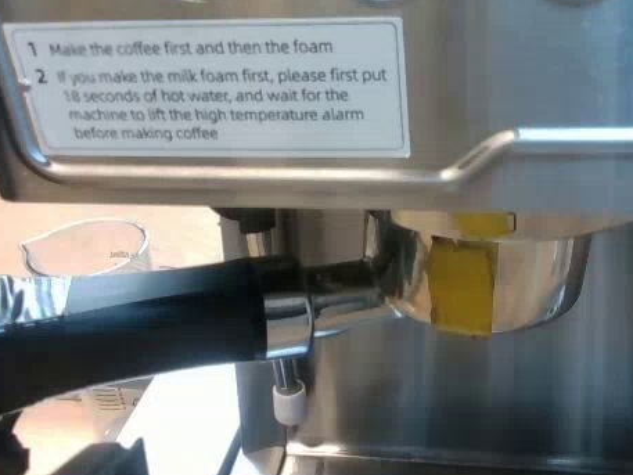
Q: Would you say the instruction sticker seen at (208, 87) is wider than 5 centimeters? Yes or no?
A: No.
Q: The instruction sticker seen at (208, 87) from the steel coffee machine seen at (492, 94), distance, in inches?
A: Looks like 2.0 inches.
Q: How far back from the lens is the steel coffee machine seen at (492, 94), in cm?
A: Roughly 14.5 centimeters.
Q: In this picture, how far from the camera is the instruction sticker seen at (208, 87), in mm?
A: Looks like 150 millimeters.
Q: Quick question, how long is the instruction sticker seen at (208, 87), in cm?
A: Looks like 6.9 centimeters.
